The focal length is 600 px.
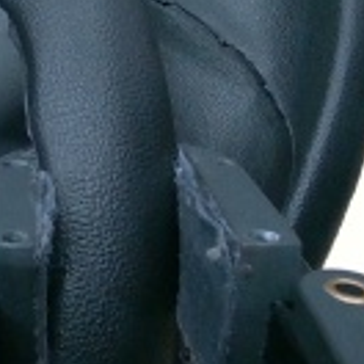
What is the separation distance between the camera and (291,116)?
0.135m

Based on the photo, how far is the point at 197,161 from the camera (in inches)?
3.84

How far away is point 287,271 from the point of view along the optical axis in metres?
0.078

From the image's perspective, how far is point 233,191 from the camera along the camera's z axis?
90mm

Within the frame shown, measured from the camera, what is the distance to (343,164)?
0.127 metres

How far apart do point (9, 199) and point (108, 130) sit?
0.020 meters

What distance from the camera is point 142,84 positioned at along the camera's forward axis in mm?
99

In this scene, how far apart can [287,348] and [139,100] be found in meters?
0.044

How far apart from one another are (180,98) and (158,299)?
0.063 m

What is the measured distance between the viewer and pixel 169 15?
0.516 feet

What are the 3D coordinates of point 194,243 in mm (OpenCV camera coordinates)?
(1, 9, 90)

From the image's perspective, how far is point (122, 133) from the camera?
9.4 cm

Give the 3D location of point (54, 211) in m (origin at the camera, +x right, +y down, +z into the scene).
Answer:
(-0.019, 0.004, 0.088)

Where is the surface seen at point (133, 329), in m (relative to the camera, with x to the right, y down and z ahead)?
(-0.007, 0.022, 0.089)

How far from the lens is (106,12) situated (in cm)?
10.5

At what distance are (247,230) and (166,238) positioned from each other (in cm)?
1.9

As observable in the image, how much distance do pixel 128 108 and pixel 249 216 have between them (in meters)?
0.027
